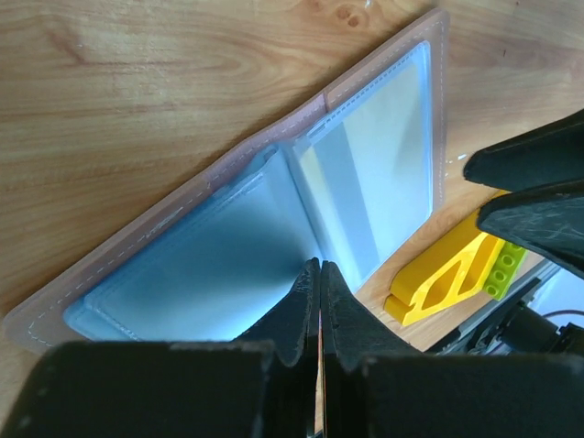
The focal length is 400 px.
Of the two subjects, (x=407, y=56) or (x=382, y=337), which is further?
(x=407, y=56)

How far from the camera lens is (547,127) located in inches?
5.77

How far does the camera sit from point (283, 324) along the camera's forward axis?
8.7 cm

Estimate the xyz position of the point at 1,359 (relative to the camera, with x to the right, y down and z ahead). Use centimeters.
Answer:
(-7.1, 3.5, 10.2)

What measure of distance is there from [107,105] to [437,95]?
119 millimetres

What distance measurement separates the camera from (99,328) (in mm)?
104

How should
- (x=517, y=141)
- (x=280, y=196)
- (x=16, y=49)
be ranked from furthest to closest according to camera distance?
(x=517, y=141) > (x=280, y=196) > (x=16, y=49)

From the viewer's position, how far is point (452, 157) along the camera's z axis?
19.9 centimetres

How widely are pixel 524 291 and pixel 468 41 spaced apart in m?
0.516

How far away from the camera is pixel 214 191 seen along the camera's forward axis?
0.364 ft

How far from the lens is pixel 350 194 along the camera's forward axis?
144 mm

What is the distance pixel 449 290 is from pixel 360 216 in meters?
0.144

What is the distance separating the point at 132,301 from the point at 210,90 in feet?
0.189

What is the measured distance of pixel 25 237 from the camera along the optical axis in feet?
0.298

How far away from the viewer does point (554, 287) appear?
77.0 centimetres

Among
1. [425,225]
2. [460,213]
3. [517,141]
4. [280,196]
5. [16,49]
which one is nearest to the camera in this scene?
[16,49]

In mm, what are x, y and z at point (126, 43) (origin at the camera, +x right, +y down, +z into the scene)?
(-33, -36, 83)

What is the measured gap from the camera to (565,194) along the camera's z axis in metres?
0.124

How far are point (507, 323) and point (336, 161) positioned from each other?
0.516 metres

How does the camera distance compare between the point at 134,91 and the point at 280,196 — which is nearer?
the point at 134,91

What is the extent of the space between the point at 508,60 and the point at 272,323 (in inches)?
7.02

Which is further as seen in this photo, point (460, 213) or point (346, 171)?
point (460, 213)

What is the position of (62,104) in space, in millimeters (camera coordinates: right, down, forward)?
(-45, -23, 82)
